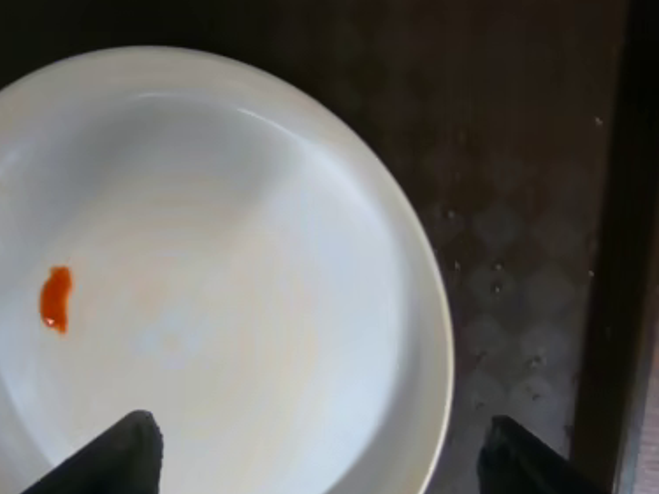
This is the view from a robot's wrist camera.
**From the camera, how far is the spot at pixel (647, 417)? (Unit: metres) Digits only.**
0.183

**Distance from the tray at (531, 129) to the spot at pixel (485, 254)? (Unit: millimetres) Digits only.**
41

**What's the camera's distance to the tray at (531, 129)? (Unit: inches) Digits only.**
7.0

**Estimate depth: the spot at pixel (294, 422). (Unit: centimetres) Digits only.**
19.5

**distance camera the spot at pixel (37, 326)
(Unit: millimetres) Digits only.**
206

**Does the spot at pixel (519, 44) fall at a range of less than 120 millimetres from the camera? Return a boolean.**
false

